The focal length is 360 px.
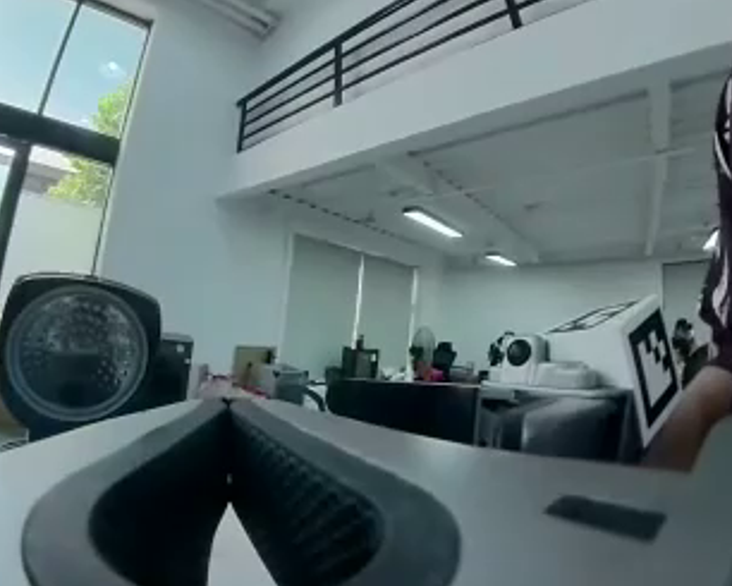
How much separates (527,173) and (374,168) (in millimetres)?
1454

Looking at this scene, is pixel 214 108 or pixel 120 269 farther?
pixel 214 108

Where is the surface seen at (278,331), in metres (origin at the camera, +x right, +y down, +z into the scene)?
(-1.071, 0.505, 4.572)

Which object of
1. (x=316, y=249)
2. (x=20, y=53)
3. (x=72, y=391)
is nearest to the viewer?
(x=72, y=391)

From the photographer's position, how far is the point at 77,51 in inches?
97.72

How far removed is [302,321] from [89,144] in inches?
137.81

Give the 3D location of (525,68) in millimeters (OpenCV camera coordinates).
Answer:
(973, -1172, 1870)

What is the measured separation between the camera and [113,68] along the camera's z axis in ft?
9.329

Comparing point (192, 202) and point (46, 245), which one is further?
point (192, 202)

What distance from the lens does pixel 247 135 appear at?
378.0 cm

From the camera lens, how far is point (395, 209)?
188.58 inches

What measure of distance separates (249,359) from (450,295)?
165.78 inches

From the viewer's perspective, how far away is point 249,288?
418.1 cm

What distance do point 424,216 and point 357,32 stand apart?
194.7cm

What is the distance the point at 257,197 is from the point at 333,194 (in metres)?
0.942

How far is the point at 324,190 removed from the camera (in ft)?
13.712

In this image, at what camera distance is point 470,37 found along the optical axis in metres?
2.288

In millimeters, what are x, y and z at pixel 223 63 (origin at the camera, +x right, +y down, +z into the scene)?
(-1598, -2882, 3700)

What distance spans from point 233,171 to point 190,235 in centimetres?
87.3

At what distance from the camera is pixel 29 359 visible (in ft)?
1.311

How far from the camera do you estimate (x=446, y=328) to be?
718.2cm

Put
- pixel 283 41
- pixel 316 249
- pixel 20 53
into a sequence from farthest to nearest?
1. pixel 316 249
2. pixel 283 41
3. pixel 20 53

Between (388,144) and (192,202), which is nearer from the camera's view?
(388,144)
